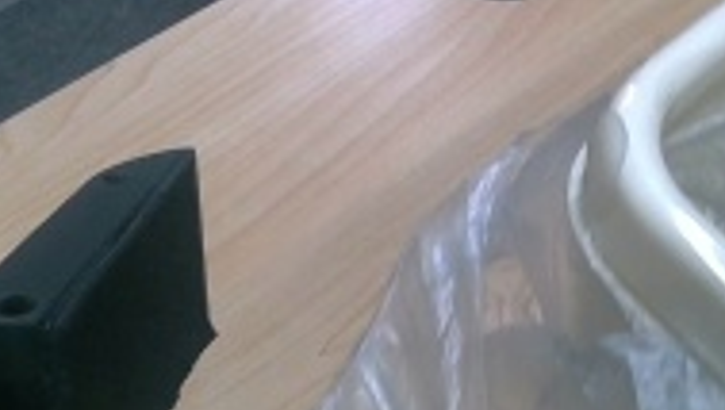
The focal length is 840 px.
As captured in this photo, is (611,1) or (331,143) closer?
(331,143)

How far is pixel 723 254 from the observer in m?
0.11

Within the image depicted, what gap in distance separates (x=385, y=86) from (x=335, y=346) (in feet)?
0.42

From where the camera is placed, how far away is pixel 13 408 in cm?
6.9

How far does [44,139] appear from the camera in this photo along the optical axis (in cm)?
37.4

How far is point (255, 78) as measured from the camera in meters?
0.38

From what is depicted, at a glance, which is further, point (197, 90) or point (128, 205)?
point (197, 90)

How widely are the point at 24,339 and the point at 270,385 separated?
232 mm

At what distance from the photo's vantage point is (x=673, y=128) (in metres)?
0.14

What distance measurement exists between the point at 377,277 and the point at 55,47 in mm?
1132

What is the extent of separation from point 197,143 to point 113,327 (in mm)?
291

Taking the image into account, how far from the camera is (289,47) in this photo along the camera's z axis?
391 mm

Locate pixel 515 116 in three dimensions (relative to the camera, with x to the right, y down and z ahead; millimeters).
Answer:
(66, -38, 350)

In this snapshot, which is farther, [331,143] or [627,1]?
[627,1]

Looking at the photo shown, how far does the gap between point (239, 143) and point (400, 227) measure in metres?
0.08

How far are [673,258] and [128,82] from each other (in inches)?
12.46

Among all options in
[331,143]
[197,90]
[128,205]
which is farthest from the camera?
[197,90]

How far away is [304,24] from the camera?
1.310 ft

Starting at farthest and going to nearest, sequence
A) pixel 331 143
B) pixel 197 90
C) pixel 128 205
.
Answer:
pixel 197 90 > pixel 331 143 > pixel 128 205

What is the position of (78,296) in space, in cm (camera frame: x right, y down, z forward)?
(-2.3, 0.7, 7.1)

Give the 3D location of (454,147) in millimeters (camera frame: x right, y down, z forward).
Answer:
(39, -24, 344)

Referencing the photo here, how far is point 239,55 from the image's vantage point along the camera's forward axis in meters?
0.39

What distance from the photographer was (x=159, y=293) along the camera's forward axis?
0.286 feet
